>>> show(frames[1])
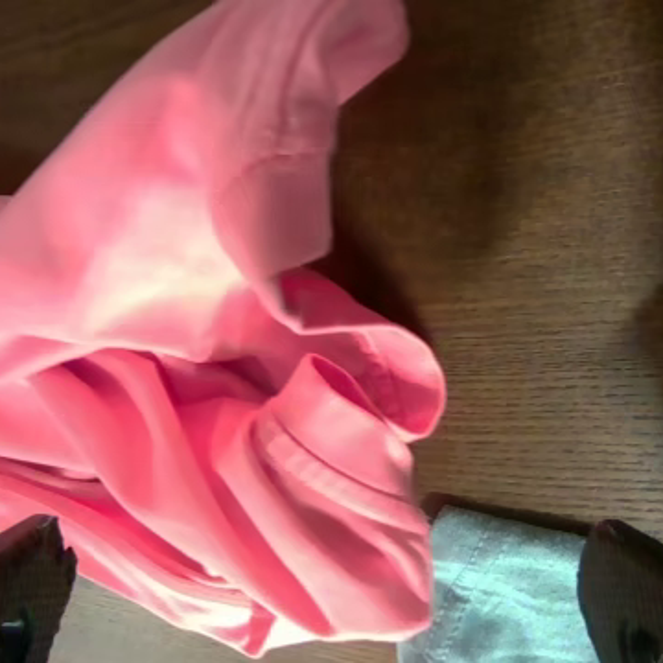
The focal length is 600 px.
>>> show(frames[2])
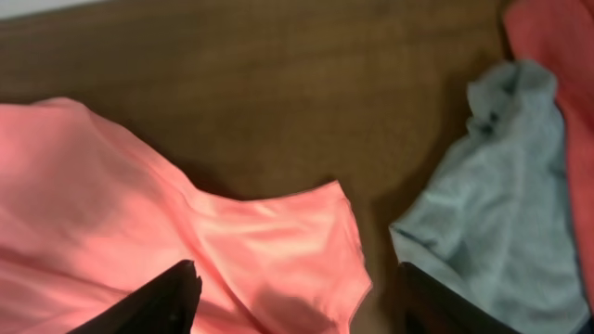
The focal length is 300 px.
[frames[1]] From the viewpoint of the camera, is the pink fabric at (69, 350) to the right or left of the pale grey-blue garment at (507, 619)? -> Left.
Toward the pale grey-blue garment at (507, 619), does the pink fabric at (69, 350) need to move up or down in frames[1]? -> Down.
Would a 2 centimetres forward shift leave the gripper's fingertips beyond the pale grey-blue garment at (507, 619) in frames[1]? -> No.
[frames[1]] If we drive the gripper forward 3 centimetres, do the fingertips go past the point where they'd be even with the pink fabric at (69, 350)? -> No.
